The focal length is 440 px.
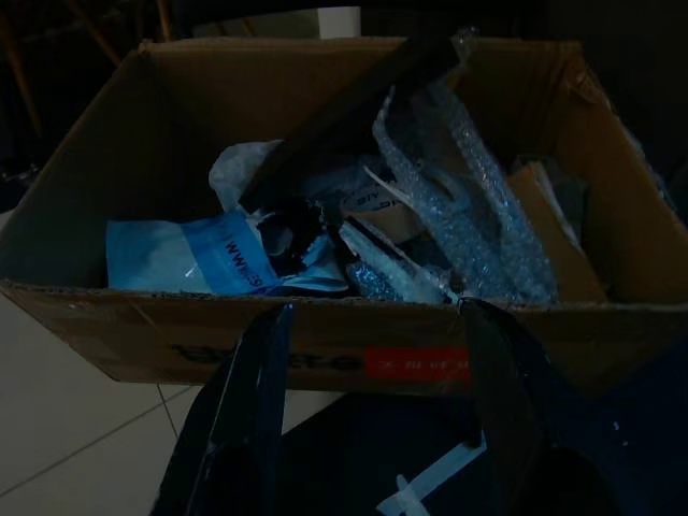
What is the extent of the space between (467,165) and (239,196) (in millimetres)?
232

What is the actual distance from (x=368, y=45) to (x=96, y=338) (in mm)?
367

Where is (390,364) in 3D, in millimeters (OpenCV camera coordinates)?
(36, 87, 342)

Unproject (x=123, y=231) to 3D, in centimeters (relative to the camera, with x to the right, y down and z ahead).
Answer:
(-21.2, -2.1, 41.7)

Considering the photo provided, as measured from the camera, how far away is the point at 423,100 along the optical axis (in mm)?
377

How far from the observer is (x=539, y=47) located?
1.399ft

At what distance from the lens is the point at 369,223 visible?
14.35 inches

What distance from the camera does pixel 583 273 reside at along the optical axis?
0.346 m

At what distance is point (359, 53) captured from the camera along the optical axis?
44.5 cm

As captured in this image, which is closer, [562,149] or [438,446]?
[562,149]

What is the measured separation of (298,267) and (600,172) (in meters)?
0.275

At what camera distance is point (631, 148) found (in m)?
0.343

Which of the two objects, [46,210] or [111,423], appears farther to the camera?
[111,423]

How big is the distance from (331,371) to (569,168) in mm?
304

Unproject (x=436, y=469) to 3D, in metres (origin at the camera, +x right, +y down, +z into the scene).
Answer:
(0.153, 0.357, 0.719)

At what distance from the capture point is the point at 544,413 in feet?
0.226

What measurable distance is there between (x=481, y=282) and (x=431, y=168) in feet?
0.349

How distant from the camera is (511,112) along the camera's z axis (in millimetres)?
472

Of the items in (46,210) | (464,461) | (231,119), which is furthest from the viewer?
(464,461)

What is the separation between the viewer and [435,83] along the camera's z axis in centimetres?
37.0

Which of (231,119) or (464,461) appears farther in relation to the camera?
(464,461)

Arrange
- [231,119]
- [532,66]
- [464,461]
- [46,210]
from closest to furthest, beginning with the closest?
[46,210] < [532,66] < [231,119] < [464,461]

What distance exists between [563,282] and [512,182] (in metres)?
0.094
